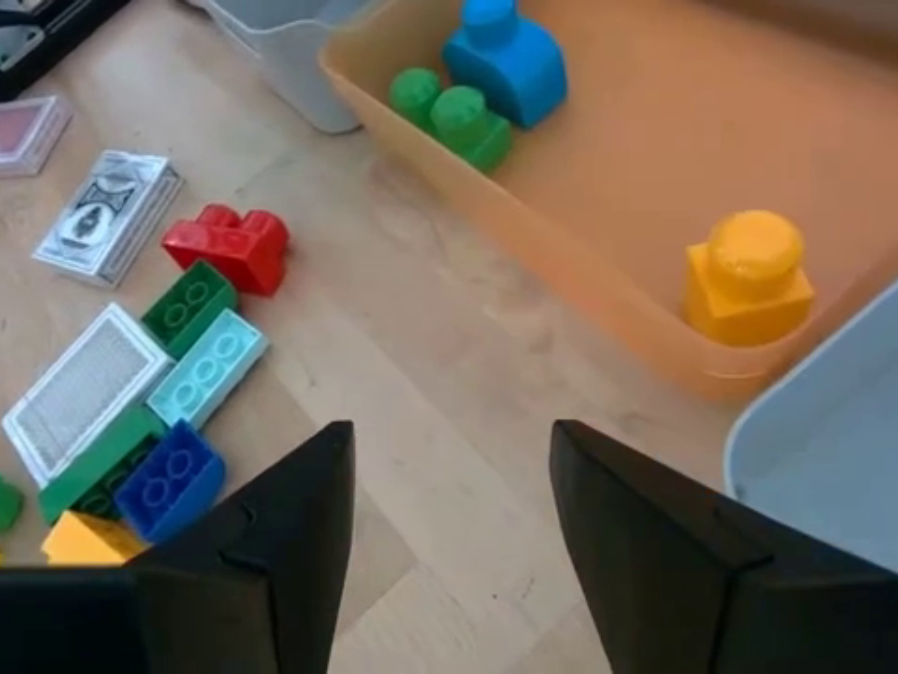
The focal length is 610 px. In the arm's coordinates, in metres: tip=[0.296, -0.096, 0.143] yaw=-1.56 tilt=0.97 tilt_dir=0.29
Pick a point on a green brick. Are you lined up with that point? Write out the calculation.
Green brick: pixel (201, 293)
Where the gripper would land if lowered vertically: (565, 576)
Gap right in the image ~ -0.165 m
Gap up in the image ~ 0.150 m
Image right, in the arm's axes = (cos(yaw), sin(yaw)) = (cos(-1.56), sin(-1.56)) = (0.011, -1.000)
Image up, in the arm's axes = (-sin(yaw), cos(yaw)) = (1.000, 0.011)
Move = gap right * image right + gap up * image up = -0.165 * (0.011, -1.000) + 0.150 * (1.000, 0.011) = (0.148, 0.167) m
Target = tip + move = (0.296, -0.096) + (0.148, 0.167) = (0.444, 0.071) m
Length of the move = sqrt(0.148**2 + 0.167**2) = 0.223 m
Lined up (within 0.02 m)? 0.223 >= 0.02, so no
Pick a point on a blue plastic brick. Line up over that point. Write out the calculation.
Blue plastic brick: pixel (169, 493)
Where the gripper would land if lowered vertically: (565, 576)
Gap right in the image ~ -0.164 m
Gap up in the image ~ 0.042 m
Image right, in the arm's axes = (cos(yaw), sin(yaw)) = (cos(-1.56), sin(-1.56)) = (0.011, -1.000)
Image up, in the arm's axes = (-sin(yaw), cos(yaw)) = (1.000, 0.011)
Move = gap right * image right + gap up * image up = -0.164 * (0.011, -1.000) + 0.042 * (1.000, 0.011) = (0.040, 0.164) m
Target = tip + move = (0.296, -0.096) + (0.040, 0.164) = (0.336, 0.068) m
Length of the move = sqrt(0.040**2 + 0.164**2) = 0.169 m
Lined up already (within 0.02 m)? 0.169 >= 0.02, so no
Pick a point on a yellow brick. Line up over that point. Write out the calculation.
Yellow brick: pixel (88, 542)
Where the gripper would land if lowered vertically: (565, 576)
Gap right in the image ~ -0.193 m
Gap up in the image ~ 0.020 m
Image right, in the arm's axes = (cos(yaw), sin(yaw)) = (cos(-1.56), sin(-1.56)) = (0.011, -1.000)
Image up, in the arm's axes = (-sin(yaw), cos(yaw)) = (1.000, 0.011)
Move = gap right * image right + gap up * image up = -0.193 * (0.011, -1.000) + 0.020 * (1.000, 0.011) = (0.018, 0.193) m
Target = tip + move = (0.296, -0.096) + (0.018, 0.193) = (0.314, 0.097) m
Length of the move = sqrt(0.018**2 + 0.193**2) = 0.194 m
Lined up already (within 0.02 m)? 0.194 >= 0.02, so no
